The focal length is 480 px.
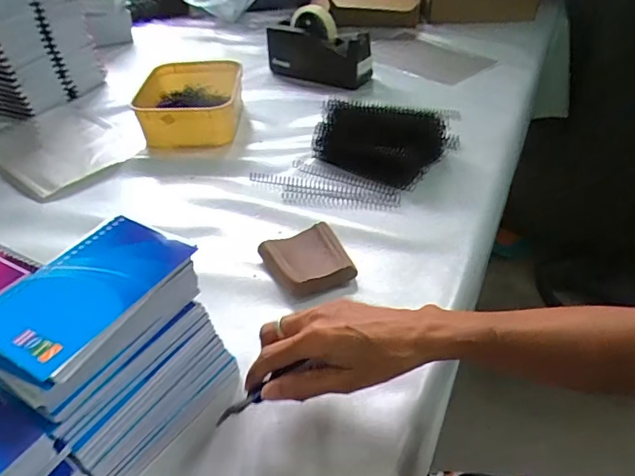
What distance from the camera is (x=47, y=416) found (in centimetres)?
29.2

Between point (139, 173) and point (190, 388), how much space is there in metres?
0.42

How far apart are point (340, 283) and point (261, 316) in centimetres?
9.0

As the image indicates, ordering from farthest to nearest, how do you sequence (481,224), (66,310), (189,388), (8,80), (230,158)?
(8,80) > (230,158) > (481,224) > (189,388) > (66,310)

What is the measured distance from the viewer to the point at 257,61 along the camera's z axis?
1025mm

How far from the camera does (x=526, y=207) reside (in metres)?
1.68

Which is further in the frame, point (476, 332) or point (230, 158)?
point (230, 158)

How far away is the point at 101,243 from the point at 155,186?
13.76 inches

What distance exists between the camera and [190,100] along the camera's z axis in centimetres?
85.1

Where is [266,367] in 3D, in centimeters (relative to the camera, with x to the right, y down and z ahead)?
(-3.8, 9.5, 35.6)

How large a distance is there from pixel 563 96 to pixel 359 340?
1.47 m

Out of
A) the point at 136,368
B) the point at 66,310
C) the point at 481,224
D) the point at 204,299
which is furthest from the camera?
the point at 481,224

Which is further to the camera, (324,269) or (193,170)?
(193,170)

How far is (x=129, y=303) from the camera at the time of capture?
31.1cm

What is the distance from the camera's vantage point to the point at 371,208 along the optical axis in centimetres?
63.1

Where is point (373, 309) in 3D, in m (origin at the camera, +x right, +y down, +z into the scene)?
(0.043, 0.055, 0.374)

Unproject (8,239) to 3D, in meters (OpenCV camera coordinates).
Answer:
(-0.394, 0.001, 0.618)

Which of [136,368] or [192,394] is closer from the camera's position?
[136,368]

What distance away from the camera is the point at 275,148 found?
76.4 centimetres

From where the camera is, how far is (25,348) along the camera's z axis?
280 millimetres

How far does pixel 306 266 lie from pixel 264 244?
0.209 feet

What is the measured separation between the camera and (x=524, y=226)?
68.58 inches

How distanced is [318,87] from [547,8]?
0.77 m
